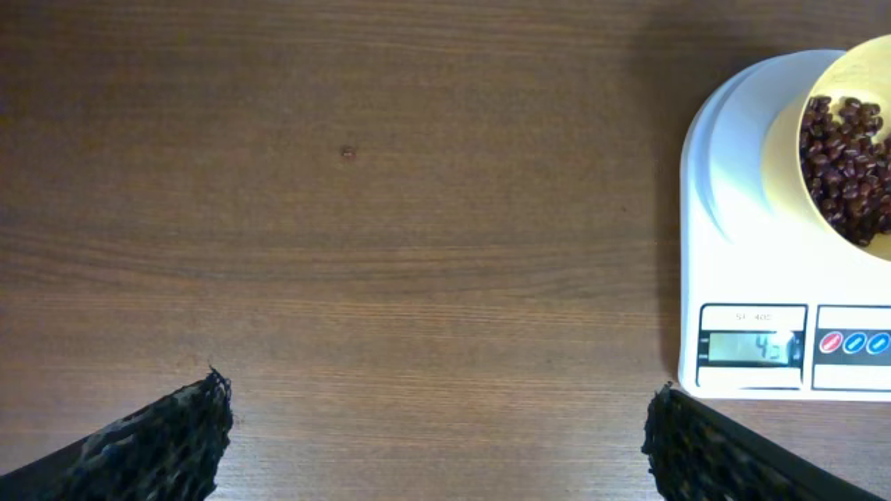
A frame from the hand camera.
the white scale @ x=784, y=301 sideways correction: 21.5 cm to the right
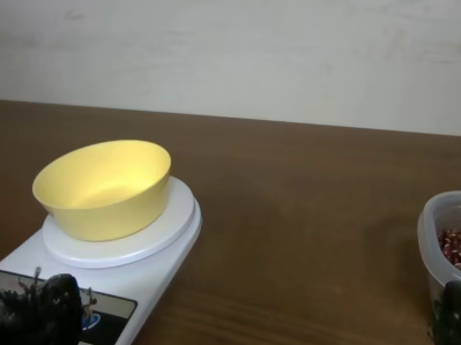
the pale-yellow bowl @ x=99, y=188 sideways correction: 17.1 cm to the left
